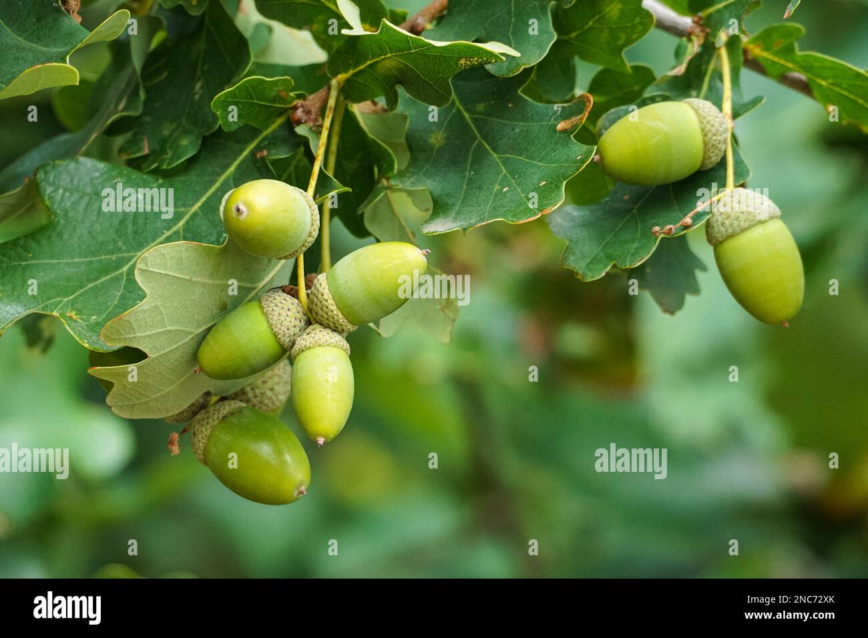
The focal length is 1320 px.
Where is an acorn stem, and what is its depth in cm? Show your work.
Pixel: (316, 177)
Edges: (306, 312), (335, 78)
Span in pixels = √((335 − 306)² + (312 − 78)²) = 236 px
Real span ≈ 4.9 cm
Distance = focal length × real span / span in pixels = 1320 × 4.9 / 236 = 27.4 cm
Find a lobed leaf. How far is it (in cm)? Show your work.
Pixel: (633, 221)
Edges: (564, 251), (748, 168)
Span in pixels = √((748 − 564)² + (251 − 168)²) = 202 px
Real span ≈ 4.5 cm
Distance = focal length × real span / span in pixels = 1320 × 4.5 / 202 = 29.4 cm
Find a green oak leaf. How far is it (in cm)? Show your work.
Pixel: (491, 153)
Edges: (391, 179), (593, 147)
Span in pixels = √((593 − 391)² + (179 − 147)²) = 205 px
Real span ≈ 4.4 cm
Distance = focal length × real span / span in pixels = 1320 × 4.4 / 205 = 28.3 cm
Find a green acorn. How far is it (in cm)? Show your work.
Pixel: (756, 256)
Edges: (728, 192), (786, 320)
Span in pixels = √((786 − 728)² + (320 − 192)²) = 141 px
Real span ≈ 3.0 cm
Distance = focal length × real span / span in pixels = 1320 × 3.0 / 141 = 28.1 cm
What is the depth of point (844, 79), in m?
0.310
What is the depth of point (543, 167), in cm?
27.9
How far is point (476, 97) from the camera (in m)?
0.293
